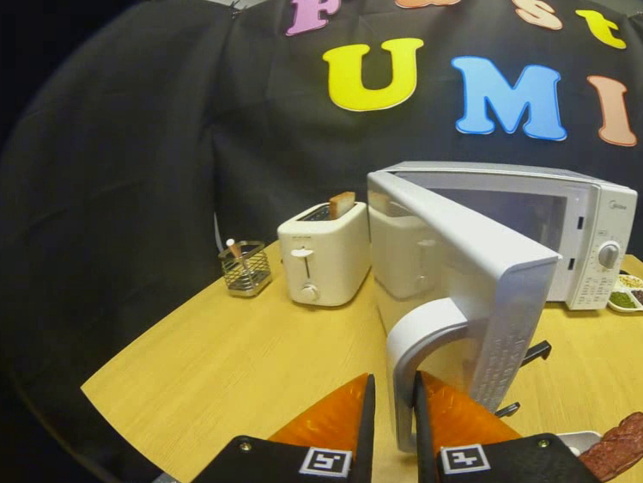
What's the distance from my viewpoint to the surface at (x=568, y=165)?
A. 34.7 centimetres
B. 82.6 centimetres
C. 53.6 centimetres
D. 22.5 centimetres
C.

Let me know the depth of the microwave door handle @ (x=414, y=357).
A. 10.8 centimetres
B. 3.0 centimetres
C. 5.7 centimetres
A.

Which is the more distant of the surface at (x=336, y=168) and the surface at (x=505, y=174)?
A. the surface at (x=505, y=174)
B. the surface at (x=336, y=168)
B.

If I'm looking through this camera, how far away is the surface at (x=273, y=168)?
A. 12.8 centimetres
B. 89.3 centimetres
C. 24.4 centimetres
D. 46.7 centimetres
B.

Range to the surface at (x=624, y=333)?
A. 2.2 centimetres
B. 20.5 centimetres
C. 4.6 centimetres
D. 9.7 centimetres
B.

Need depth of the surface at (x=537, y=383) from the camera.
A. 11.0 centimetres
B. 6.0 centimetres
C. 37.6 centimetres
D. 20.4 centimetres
D.

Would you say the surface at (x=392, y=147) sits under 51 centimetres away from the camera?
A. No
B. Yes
A.

